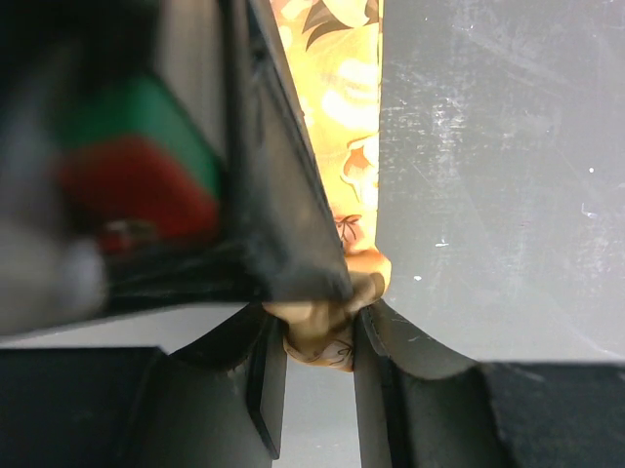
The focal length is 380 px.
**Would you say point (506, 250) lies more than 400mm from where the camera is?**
No.

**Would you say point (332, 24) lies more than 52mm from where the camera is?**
Yes.

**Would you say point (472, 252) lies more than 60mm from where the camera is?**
Yes.

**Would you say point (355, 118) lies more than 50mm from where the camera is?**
Yes.

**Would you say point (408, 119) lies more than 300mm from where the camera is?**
No.

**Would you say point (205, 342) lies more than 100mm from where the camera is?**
No.

